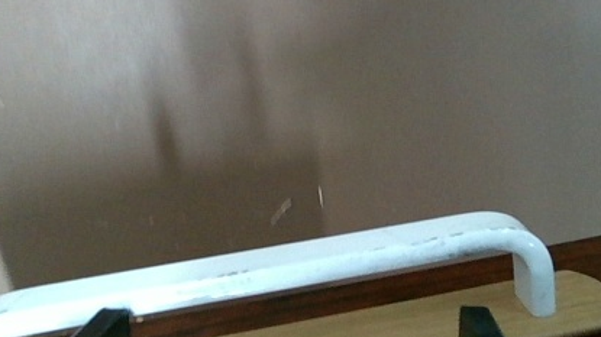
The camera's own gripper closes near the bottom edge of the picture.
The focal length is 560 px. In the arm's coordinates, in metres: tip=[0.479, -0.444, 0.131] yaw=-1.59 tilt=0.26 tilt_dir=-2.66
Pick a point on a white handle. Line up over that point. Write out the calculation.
White handle: pixel (254, 287)
Where the gripper would land: (278, 148)
Offset right in the image ≈ -0.011 m
Offset up in the image ≈ 0.018 m (measured parallel to the ground, though from here the point appears below the landing spot)
Image right, in the arm's axes = (cos(yaw), sin(yaw)) = (cos(-1.59), sin(-1.59)) = (-0.019, -1.000)
Image up, in the arm's axes = (-sin(yaw), cos(yaw)) = (1.000, -0.019)
Move = offset right * image right + offset up * image up = -0.011 * (-0.019, -1.000) + 0.018 * (1.000, -0.019) = (0.018, 0.011) m
Goal = tip + move = (0.479, -0.444) + (0.018, 0.011) = (0.497, -0.433) m
Length of the move = sqrt(0.018^2 + 0.011^2) = 0.021 m
Lined up before moving (within 0.02 m)? 0.021 >= 0.02, so no
